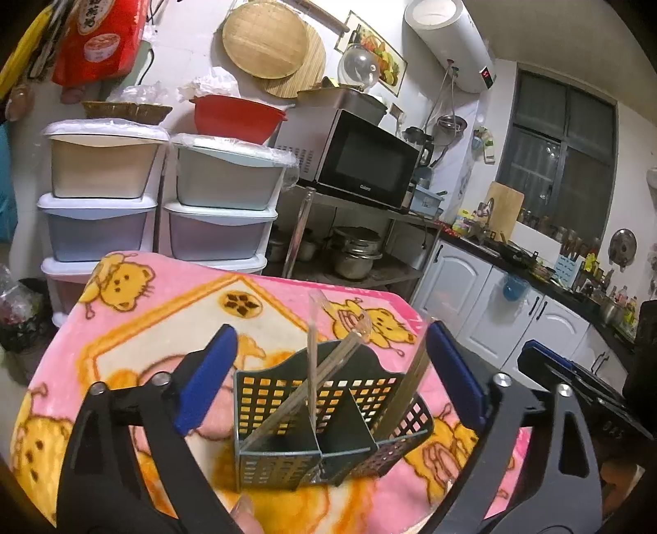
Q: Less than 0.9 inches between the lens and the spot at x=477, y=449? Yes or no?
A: no
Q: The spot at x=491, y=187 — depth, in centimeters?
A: 176.3
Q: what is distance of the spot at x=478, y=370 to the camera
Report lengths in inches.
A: 2.8
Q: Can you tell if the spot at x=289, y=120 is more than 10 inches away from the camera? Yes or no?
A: yes
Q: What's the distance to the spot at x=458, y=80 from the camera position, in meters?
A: 1.375
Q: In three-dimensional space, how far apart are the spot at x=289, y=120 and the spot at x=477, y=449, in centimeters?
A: 104.5
